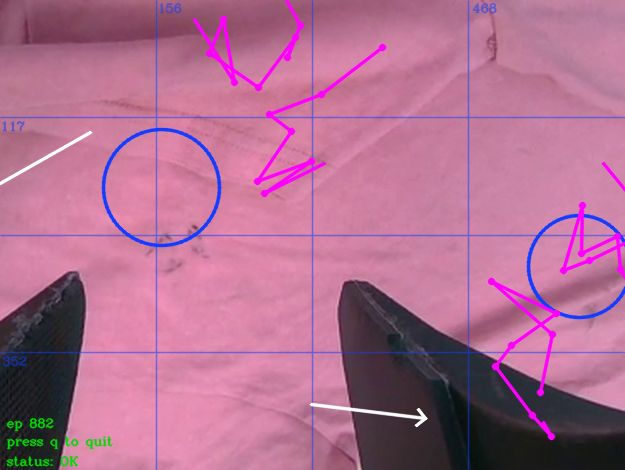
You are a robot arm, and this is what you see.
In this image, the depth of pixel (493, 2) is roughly 11.3 inches.
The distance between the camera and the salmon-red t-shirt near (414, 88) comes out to 11.5 inches.
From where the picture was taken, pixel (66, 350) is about 5.0 inches away.
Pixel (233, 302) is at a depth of 12.6 inches.
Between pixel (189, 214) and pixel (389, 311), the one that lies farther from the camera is pixel (189, 214).
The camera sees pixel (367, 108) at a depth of 11.4 inches.
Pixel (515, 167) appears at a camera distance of 13.0 inches.
